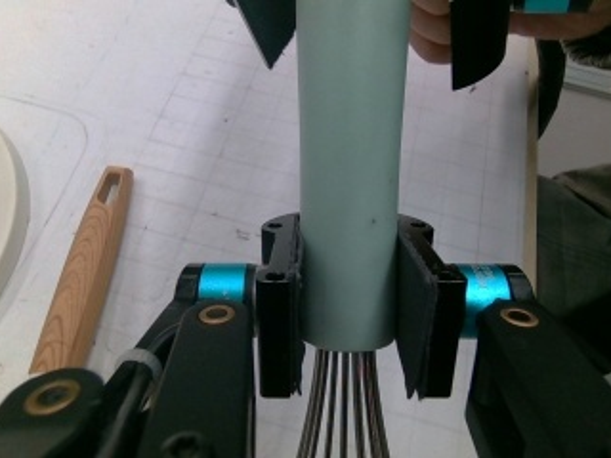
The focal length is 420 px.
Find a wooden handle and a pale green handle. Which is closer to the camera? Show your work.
Wooden handle: at (79, 296), depth ≈ 19.9 cm
Pale green handle: at (352, 31), depth ≈ 8.0 cm
Compare the depths: 8.0 < 19.9
Closer to the camera: pale green handle
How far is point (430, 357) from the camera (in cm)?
7.7
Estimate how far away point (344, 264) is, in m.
0.086
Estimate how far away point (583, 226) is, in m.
0.371
